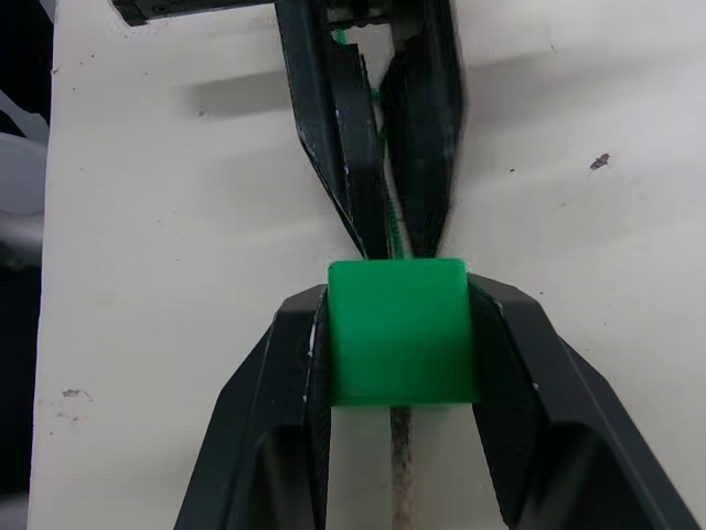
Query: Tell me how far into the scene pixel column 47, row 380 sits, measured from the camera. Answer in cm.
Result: 10.8 centimeters
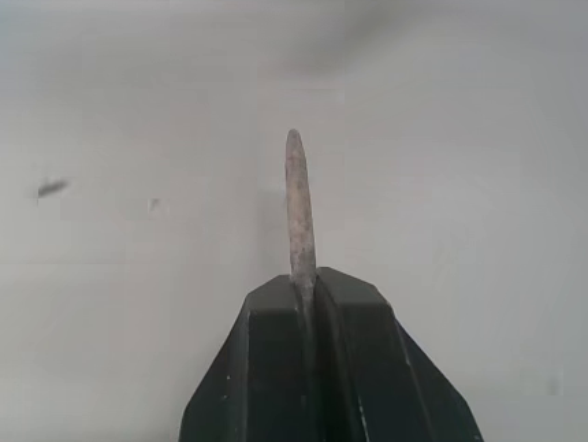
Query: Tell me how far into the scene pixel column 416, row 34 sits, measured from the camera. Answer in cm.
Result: 16.5 centimeters
